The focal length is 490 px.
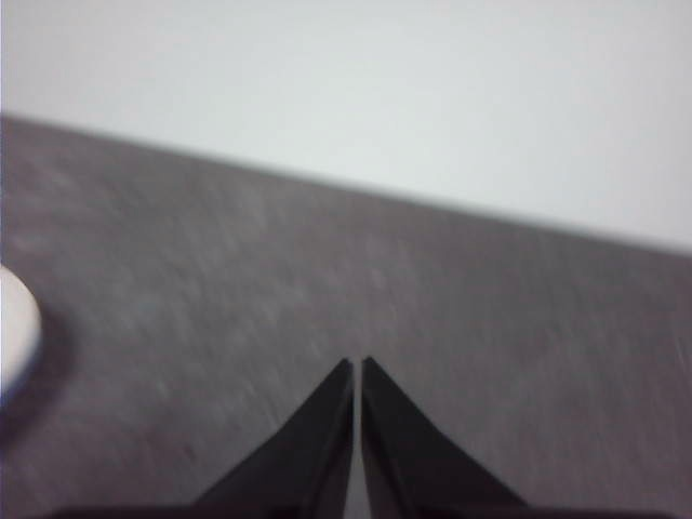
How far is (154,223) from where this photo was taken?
51.2 cm

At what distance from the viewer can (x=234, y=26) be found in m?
0.637

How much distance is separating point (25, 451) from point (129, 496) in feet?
0.208

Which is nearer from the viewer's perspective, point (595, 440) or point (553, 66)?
point (595, 440)

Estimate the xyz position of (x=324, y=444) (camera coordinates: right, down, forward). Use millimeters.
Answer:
(-5, 31, 82)

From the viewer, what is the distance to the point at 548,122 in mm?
617

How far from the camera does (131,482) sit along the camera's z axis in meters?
0.247

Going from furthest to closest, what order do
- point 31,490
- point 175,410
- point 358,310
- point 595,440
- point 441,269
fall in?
point 441,269 → point 358,310 → point 595,440 → point 175,410 → point 31,490

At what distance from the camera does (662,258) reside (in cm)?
64.1

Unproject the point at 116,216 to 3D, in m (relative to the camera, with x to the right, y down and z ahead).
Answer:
(-0.248, -0.043, 0.510)

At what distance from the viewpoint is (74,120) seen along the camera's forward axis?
74.9cm

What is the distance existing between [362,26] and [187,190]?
29.7cm

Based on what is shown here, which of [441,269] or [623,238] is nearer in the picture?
[441,269]

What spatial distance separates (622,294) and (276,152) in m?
0.482

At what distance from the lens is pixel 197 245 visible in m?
0.483

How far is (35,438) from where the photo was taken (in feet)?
0.852

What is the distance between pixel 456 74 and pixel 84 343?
0.506 metres

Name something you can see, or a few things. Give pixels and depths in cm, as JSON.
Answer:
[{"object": "white plate", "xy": [16, 330], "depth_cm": 29.2}]
